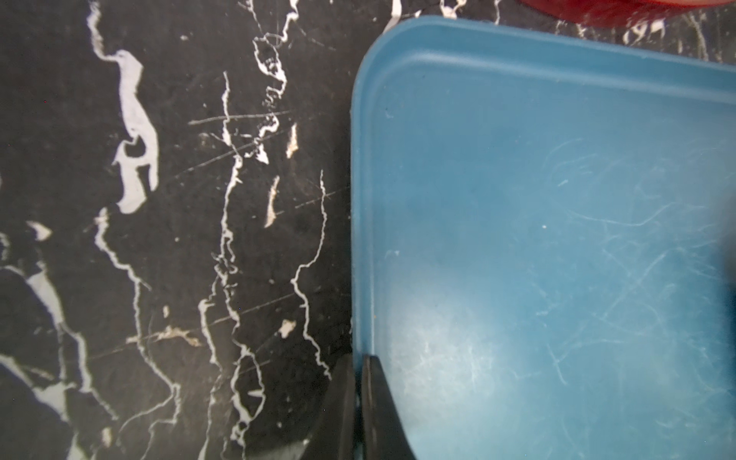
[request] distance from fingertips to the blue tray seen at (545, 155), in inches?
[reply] 4.7 inches
